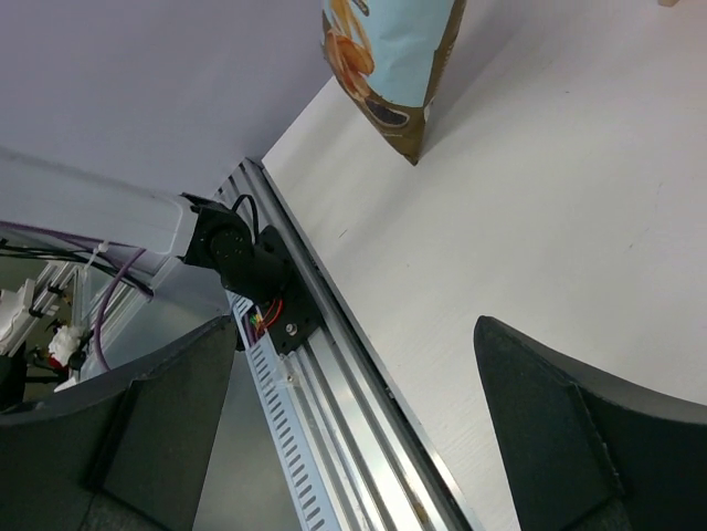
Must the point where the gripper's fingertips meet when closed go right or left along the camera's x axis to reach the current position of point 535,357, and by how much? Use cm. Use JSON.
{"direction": "right", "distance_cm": 4.4}

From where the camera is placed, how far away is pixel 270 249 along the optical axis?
0.58 meters

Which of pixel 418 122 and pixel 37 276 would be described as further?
pixel 37 276

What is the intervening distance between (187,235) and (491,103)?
0.34 meters

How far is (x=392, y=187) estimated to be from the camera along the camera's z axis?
49.8 centimetres

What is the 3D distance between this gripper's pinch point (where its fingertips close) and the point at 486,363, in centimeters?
4.6

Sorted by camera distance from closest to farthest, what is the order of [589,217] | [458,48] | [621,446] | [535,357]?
1. [621,446]
2. [535,357]
3. [589,217]
4. [458,48]

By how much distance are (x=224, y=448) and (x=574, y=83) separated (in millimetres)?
532

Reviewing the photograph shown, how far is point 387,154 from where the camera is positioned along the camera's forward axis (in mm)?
527

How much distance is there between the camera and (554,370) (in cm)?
9.5

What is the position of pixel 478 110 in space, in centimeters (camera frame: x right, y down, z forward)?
(13.0, -17.1, 46.1)

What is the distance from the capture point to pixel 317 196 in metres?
0.58

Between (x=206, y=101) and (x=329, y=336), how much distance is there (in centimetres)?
44.3

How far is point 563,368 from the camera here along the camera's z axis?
9.6 centimetres

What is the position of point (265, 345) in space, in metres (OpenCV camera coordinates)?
(-0.112, 0.092, 0.525)

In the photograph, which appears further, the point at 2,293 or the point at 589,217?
the point at 2,293

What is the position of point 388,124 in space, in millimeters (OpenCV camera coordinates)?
(31, -147, 436)

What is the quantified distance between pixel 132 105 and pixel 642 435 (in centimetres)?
73.4

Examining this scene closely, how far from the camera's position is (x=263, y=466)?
1.484 ft

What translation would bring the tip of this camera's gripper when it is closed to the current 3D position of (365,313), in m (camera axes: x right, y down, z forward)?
(0.009, 0.026, 0.301)

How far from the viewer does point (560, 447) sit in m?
0.09

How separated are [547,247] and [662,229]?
7.9cm

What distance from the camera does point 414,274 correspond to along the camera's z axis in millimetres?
430

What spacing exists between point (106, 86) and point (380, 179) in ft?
1.38

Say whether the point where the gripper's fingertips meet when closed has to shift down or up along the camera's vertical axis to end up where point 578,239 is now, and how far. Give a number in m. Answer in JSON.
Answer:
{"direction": "up", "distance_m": 0.044}

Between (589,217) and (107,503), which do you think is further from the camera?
(589,217)

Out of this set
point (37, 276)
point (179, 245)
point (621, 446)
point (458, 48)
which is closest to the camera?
point (621, 446)
